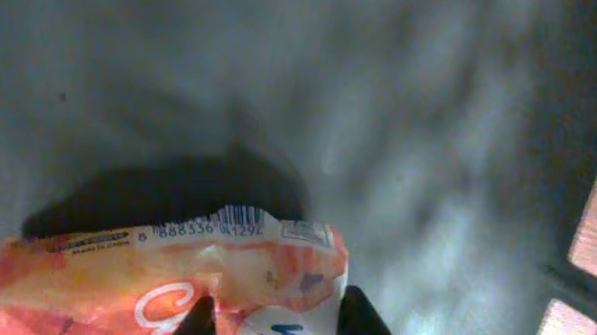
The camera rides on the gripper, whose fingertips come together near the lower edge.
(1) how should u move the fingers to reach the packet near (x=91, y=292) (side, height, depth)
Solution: 32 mm left, 13 mm up and 6 mm back
